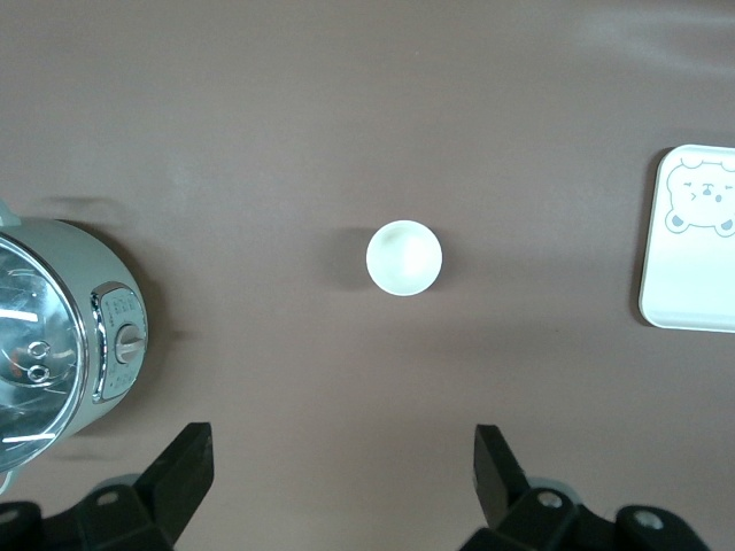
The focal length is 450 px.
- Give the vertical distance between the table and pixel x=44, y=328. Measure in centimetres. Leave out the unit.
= 6.0
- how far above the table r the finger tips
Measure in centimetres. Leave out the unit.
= 38.1
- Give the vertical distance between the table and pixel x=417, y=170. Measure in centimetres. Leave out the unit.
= 0.0
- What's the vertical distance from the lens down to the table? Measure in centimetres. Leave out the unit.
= 53.8
